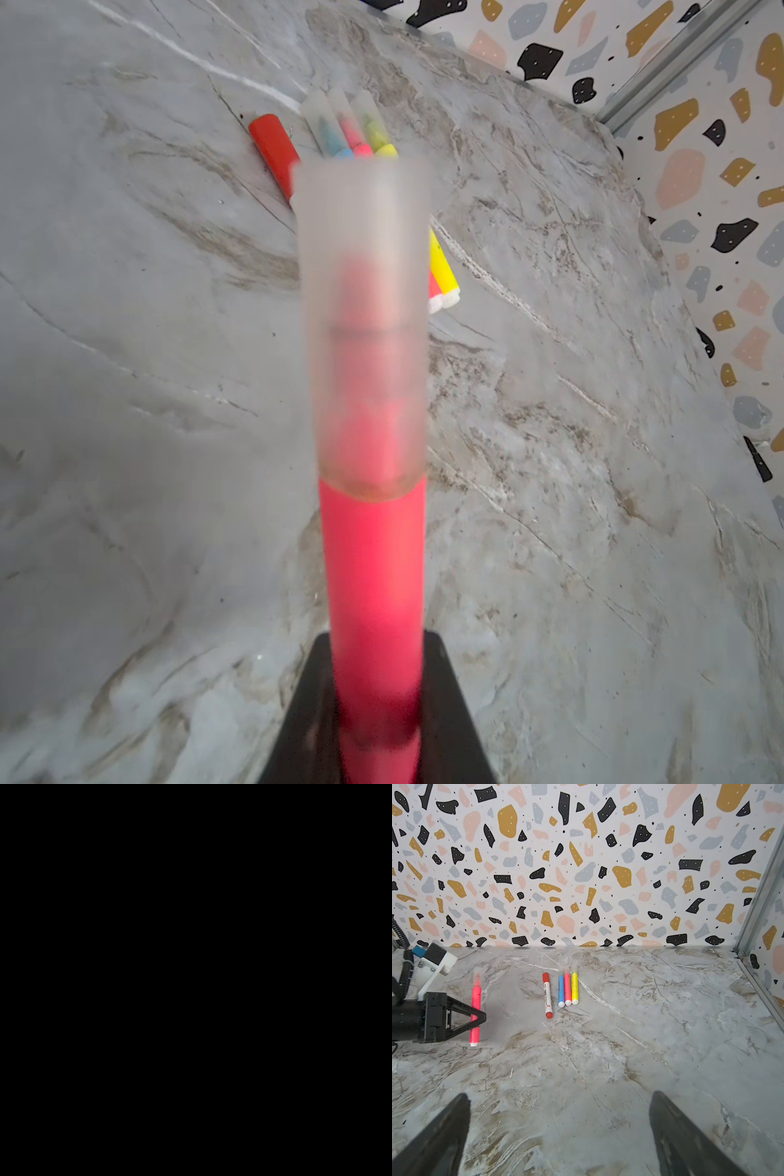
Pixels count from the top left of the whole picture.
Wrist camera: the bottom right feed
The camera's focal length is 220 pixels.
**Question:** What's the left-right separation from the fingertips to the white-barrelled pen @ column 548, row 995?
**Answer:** Just about 2.5 centimeters left.

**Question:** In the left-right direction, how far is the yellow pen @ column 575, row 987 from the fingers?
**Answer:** Just about 4.2 centimeters right.

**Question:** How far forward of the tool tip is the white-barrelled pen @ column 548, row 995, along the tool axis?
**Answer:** About 39.2 centimeters.

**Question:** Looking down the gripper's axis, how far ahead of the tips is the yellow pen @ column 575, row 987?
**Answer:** That'd be 40.5 centimeters.

